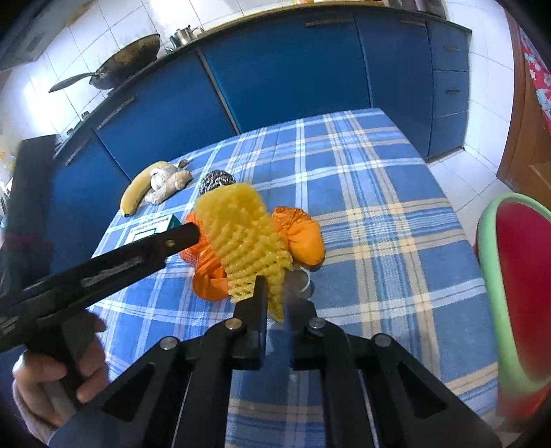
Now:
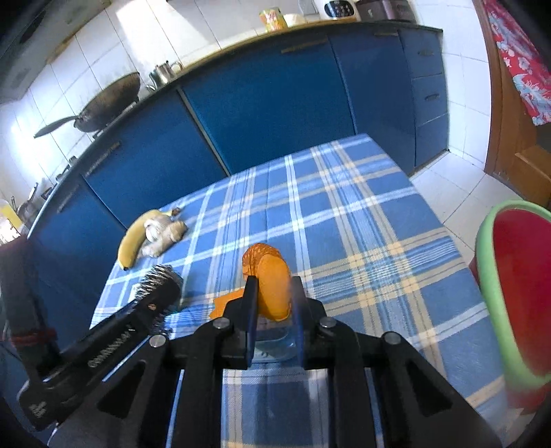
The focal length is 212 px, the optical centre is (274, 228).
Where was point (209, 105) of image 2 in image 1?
[227, 67]
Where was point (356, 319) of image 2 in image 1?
[349, 269]
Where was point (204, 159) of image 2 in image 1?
[217, 119]
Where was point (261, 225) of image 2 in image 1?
[265, 176]
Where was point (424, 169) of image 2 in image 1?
[436, 162]
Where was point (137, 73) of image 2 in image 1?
[157, 35]
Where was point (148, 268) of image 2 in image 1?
[148, 214]
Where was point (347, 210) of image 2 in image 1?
[351, 169]
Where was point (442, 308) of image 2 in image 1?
[439, 274]
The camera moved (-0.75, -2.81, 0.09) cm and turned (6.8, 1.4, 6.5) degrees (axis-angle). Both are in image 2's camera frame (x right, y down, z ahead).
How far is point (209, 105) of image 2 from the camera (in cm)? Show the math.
Match in image 1: (227, 67)
Lens distortion: too large to triangulate
Depth ≈ 47.1 cm
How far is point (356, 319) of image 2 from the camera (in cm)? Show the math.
Match in image 1: (349, 269)
Lens distortion: too large to triangulate
Depth ≈ 14.3 cm
